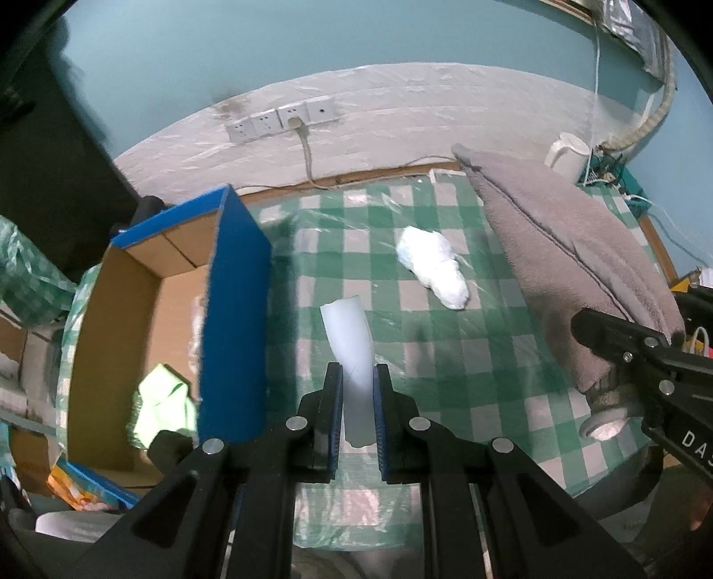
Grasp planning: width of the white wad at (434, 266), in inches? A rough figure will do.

2 inches

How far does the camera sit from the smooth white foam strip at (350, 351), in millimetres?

122 millimetres

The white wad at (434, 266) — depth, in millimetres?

259 millimetres

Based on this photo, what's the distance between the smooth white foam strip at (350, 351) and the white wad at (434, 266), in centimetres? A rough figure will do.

17 centimetres

